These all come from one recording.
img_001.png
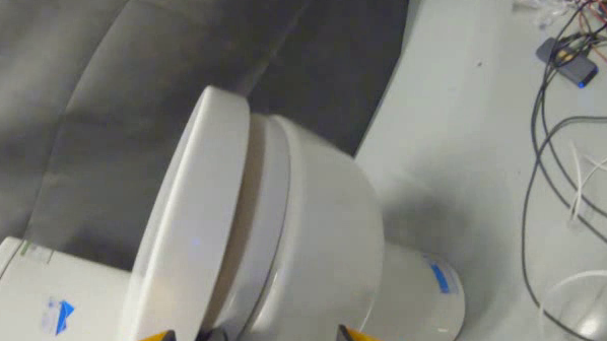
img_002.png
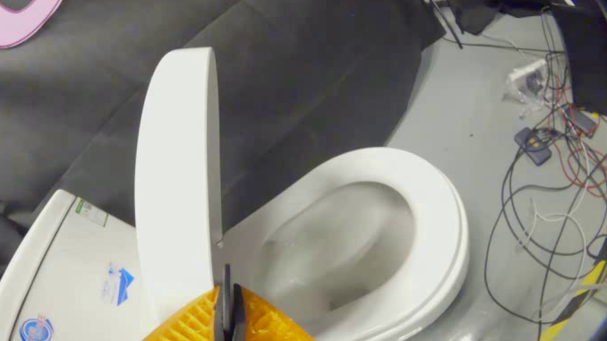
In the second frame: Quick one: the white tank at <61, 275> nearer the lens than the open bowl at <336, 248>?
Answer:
yes
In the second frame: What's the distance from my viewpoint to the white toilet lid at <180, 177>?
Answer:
4.9 inches
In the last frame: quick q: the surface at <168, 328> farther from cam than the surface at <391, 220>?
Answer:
no
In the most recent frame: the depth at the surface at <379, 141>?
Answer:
35.4 inches
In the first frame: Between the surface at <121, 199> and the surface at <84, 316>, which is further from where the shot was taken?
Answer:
the surface at <121, 199>
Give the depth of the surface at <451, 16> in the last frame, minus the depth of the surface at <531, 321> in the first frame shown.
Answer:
38.9 inches
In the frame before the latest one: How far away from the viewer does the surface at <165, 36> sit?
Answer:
23.6 inches
